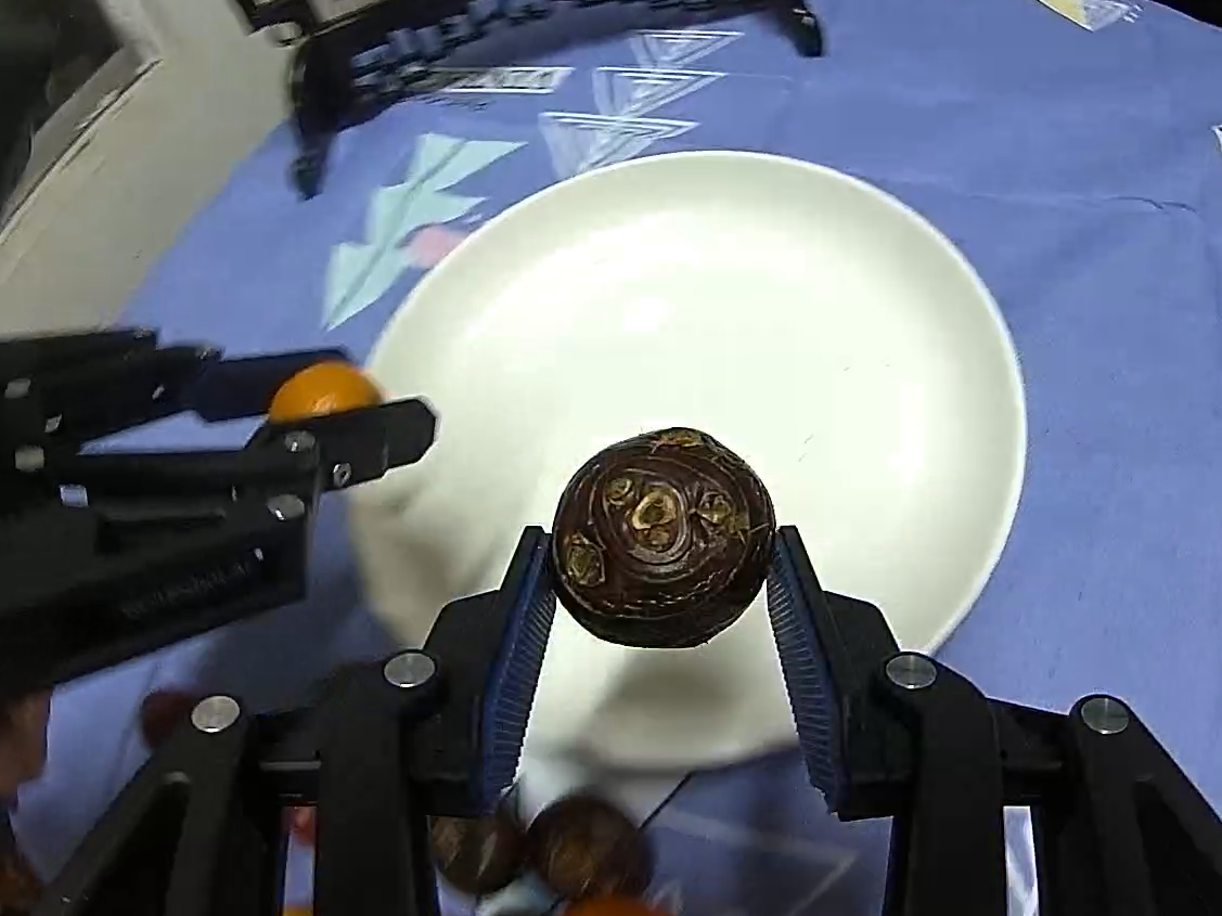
Query: From the camera's viewpoint, should the dark brown fruit at [661, 530] be moved left or right to close the sideways gap to the small orange fruit at [324, 388]?
Result: left
Query: For the small orange fruit at [324, 388] and the dark brown fruit at [661, 530] to be equally far from the camera by moving only the small orange fruit at [324, 388], should the small orange fruit at [324, 388] go toward the camera or away from the camera?
Result: toward the camera
Query: If the small orange fruit at [324, 388] were moved slightly rightward in the frame, would it get farther from the dark brown fruit at [661, 530] in the image?
Result: no
